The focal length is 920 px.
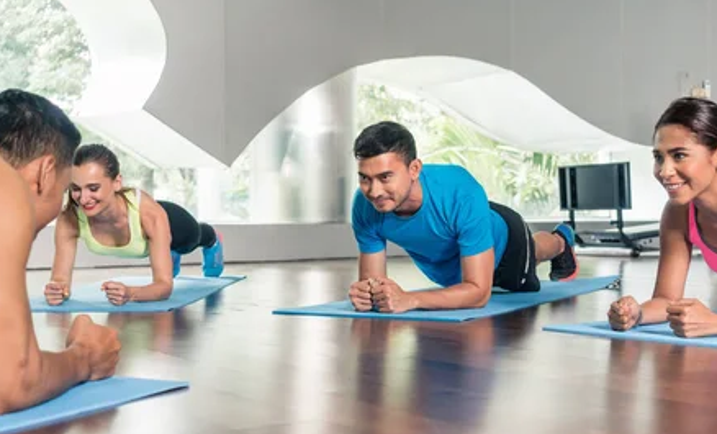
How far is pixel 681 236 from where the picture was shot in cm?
254

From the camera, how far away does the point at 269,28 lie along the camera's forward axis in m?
6.56

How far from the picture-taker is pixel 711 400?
5.41 feet

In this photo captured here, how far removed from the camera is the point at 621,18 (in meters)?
8.74

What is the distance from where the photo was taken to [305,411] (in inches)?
61.8

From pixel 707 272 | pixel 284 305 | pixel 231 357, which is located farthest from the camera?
pixel 707 272

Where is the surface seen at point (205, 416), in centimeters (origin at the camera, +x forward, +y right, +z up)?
(153, -26, -33)

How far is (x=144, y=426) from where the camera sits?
4.77 ft

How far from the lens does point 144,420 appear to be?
150 centimetres

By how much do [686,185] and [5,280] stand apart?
5.48ft

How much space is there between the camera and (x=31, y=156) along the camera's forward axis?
1470mm

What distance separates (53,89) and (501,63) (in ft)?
12.0

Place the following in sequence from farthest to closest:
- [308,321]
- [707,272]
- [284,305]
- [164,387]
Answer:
[707,272]
[284,305]
[308,321]
[164,387]

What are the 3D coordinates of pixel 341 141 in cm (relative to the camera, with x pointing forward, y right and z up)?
(707, -13, 58)

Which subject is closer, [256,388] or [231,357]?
[256,388]

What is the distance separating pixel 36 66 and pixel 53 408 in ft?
16.7

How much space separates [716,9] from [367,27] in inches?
173

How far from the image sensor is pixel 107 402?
159cm

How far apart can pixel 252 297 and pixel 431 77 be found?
4.74 m

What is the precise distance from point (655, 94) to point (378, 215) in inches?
264

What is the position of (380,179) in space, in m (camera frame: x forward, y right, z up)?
(2.73, 0.07, 0.11)

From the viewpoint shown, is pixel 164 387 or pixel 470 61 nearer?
pixel 164 387

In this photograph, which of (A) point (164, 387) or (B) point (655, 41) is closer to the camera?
(A) point (164, 387)
